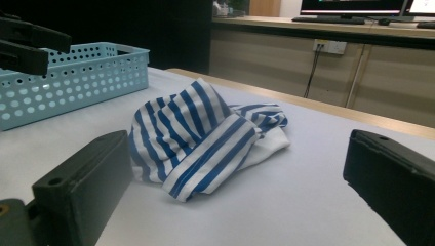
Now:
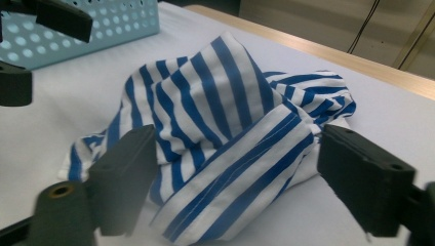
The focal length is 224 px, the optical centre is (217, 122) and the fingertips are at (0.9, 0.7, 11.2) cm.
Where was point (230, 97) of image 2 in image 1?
[204, 113]
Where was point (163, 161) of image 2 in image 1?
[164, 156]
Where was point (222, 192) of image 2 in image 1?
[204, 165]
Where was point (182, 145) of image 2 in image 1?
[177, 144]
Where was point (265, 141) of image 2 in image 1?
[226, 133]
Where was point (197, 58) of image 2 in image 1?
[183, 93]
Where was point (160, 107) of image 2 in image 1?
[161, 123]
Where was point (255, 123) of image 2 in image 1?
[220, 123]
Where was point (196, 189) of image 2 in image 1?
[188, 163]
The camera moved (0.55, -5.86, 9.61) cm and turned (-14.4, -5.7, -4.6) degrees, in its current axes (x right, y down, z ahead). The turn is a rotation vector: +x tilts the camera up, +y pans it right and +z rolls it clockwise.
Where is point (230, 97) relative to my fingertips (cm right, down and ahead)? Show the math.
In image 1: (204, 113)
Lens distortion: small
Without the rotation = (204, 113) rotated by (14.4, 5.7, 4.6) degrees = (229, 55)
Shift in y = 55 - 97 = -42 px
Pixels from centre = 55 - 122 = -67 px
Depth = (focal length · move down - pixels from centre · move ahead) / shift = (224 · (-5.86) - (-67) · 9.61) / (-42) = (-1312.64 - (-643.87)) / (-42) = -668.77 / (-42) = 15.9 cm
Right of the camera = (x - centre x) · depth / focal length = (230 - 217) · 15.9 / 224 = 0.9 cm
Down from the camera = (y - centre y) · depth / focal length = (97 - 122) · 15.9 / 224 = -1.8 cm
Offset = (right, down, depth) - fingertips = (0.9, -1.8, 15.9) - (0.9, 0.7, 11.2) = (0.0, -2.5, 4.7) cm
Between the fingers? no
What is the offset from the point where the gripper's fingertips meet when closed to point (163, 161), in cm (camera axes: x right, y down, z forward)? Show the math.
In image 1: (164, 156)
Lens distortion: small
Without the rotation = (164, 156) rotated by (14.4, 5.7, 4.6) degrees = (187, 96)
Shift in y = 96 - 161 = -65 px
Pixels from centre = 96 - 122 = -26 px
Depth = (focal length · move down - pixels from centre · move ahead) / shift = (224 · (-5.86) - (-26) · 9.61) / (-65) = (-1312.64 - (-249.86)) / (-65) = -1062.78 / (-65) = 16.4 cm
Right of the camera = (x - centre x) · depth / focal length = (163 - 217) · 16.4 / 224 = -4.0 cm
Down from the camera = (y - centre y) · depth / focal length = (161 - 122) · 16.4 / 224 = 2.9 cm
Offset = (right, down, depth) - fingertips = (-4.0, 2.9, 16.4) - (0.9, 0.7, 11.2) = (-4.9, 2.2, 5.2) cm
Between the fingers? no
